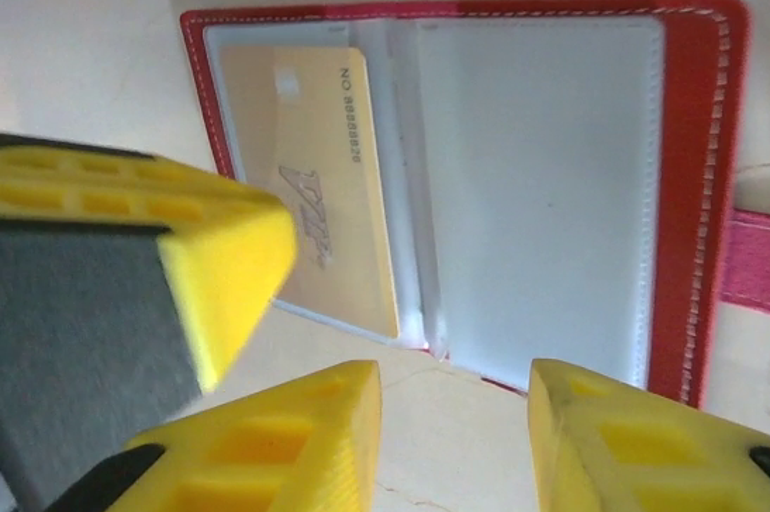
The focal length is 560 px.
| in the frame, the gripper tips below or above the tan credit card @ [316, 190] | below |
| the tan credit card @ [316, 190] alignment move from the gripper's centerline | 3.9 cm to the left / 0.2 cm up |
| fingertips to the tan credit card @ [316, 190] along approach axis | 7.0 cm |
